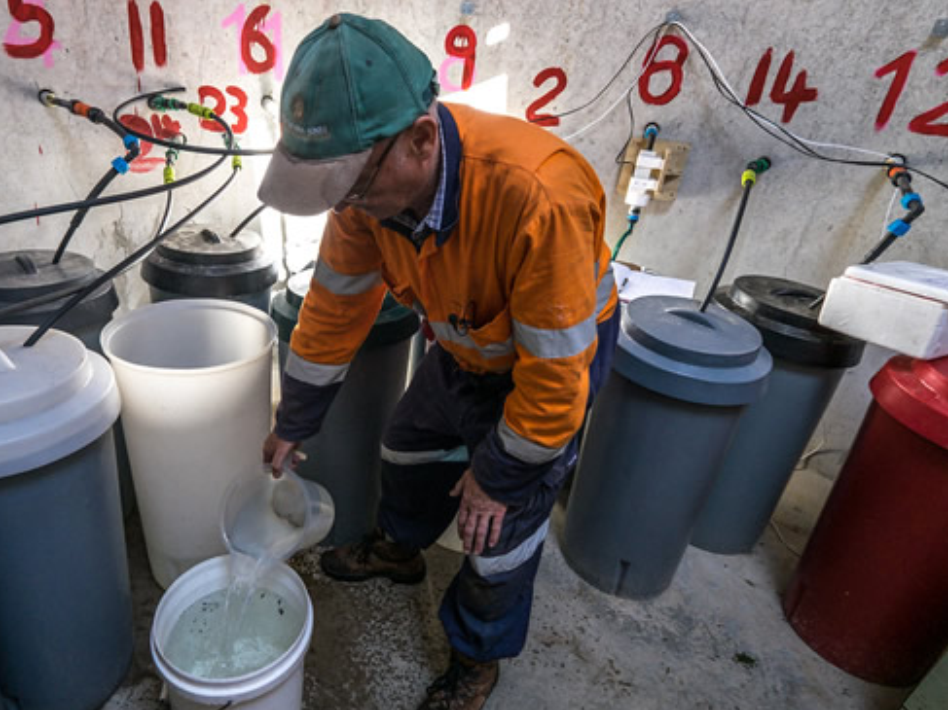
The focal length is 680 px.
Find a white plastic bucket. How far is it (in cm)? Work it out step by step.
Pixel: (189, 417)
Endpoints: (166, 586), (199, 300)
Size in pixels = √((199 − 166)² + (586 − 300)²) = 288 px
Actual size ≈ 66.4 cm
Depth = focal length × actual size ÷ size in pixels = 680 × 66.4 ÷ 288 = 156.8 cm
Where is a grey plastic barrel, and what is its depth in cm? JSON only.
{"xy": [24, 504], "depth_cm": 117.5}
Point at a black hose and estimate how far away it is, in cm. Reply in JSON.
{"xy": [20, 218], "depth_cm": 123.0}
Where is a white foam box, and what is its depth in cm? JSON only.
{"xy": [913, 308], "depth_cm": 151.8}
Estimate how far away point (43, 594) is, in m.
1.267
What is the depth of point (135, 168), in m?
2.185
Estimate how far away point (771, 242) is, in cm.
223.3
